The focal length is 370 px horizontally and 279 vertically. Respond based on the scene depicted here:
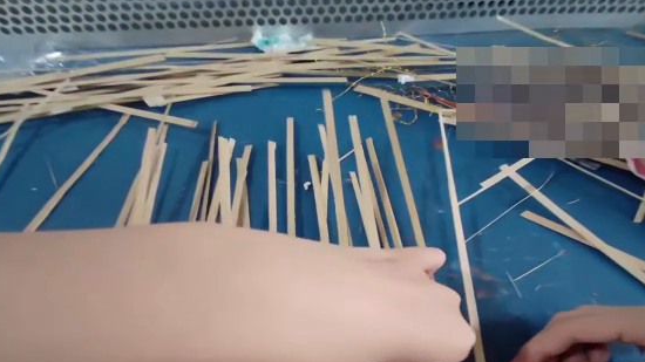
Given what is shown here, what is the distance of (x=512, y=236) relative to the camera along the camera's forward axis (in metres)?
0.235

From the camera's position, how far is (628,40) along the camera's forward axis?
1.469 feet

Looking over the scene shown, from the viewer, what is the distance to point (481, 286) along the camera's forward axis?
0.204m

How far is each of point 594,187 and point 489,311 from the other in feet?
0.529

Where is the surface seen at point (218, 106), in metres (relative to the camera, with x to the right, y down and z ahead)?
(-0.090, -0.080, 0.372)

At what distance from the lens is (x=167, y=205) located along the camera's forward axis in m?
0.274

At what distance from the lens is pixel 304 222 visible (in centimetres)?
25.5

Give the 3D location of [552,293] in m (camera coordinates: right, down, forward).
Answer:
(0.138, 0.087, 0.197)

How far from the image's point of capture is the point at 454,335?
0.111m

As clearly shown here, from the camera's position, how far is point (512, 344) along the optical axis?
165mm

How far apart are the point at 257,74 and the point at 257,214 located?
0.211 meters

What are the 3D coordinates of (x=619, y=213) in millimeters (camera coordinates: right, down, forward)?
(209, 29, 248)

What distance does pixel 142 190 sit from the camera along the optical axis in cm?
24.8

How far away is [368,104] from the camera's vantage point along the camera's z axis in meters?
0.375
